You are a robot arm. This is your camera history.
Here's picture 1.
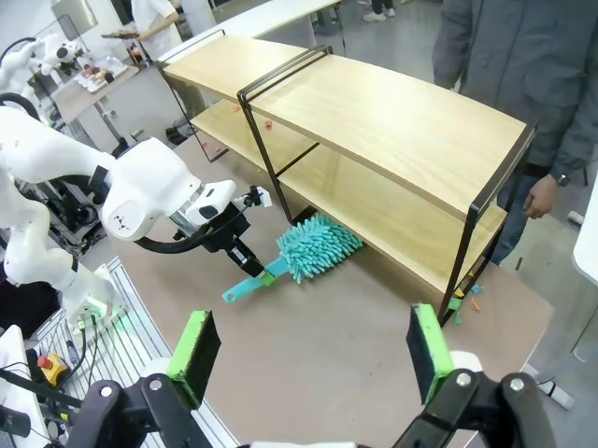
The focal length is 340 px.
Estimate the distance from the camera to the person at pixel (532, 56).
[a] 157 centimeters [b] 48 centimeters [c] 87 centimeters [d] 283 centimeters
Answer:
b
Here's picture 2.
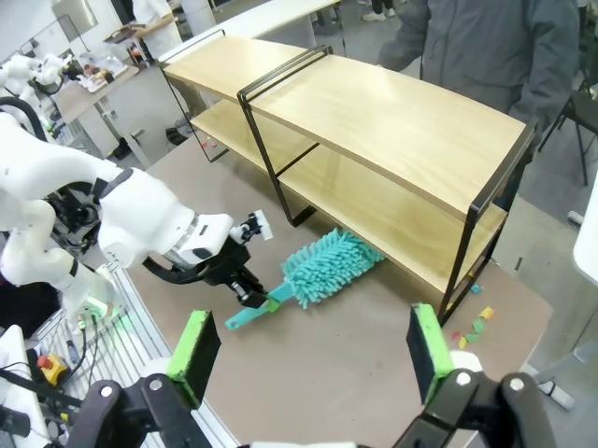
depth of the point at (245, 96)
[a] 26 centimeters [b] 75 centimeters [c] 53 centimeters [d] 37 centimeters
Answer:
c
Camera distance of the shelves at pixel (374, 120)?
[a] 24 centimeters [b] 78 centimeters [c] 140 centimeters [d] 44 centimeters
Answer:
d
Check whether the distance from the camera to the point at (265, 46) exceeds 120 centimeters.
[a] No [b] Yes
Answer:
a
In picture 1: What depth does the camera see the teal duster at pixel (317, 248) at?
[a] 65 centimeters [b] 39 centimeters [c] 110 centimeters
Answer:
a
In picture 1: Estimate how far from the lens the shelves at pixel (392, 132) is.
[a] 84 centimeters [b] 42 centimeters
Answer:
b
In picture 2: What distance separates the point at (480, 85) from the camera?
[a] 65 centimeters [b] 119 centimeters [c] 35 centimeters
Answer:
a
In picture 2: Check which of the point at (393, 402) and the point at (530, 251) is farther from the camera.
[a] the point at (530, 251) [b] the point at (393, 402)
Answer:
a
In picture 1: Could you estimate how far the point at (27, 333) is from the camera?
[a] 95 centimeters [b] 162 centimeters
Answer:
b
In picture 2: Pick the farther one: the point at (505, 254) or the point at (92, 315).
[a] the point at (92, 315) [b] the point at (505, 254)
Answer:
b
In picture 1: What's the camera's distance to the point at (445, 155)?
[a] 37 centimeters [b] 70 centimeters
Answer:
a
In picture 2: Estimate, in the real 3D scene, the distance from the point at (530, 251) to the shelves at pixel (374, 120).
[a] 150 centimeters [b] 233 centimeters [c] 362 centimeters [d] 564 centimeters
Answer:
a
